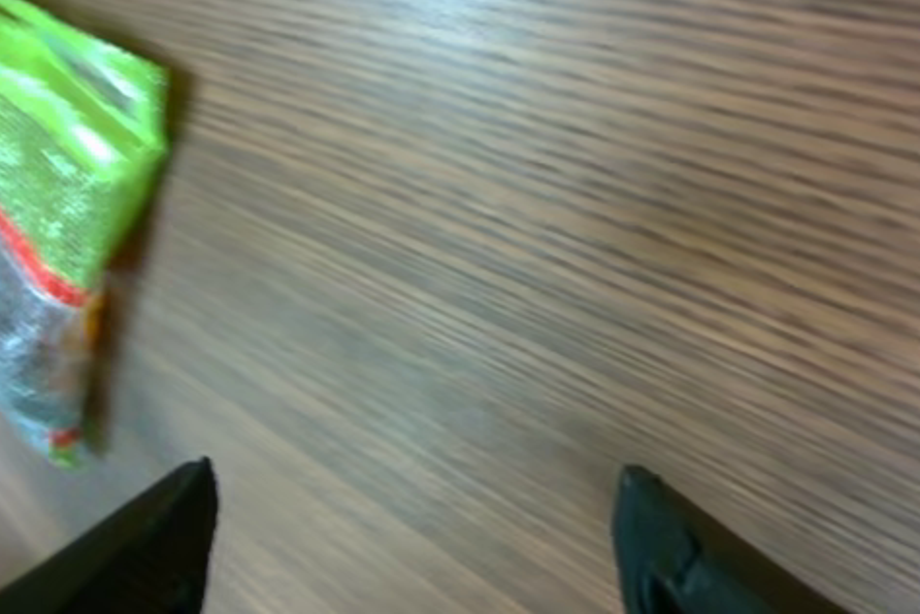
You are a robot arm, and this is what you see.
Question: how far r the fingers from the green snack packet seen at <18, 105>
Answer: 18.2 centimeters

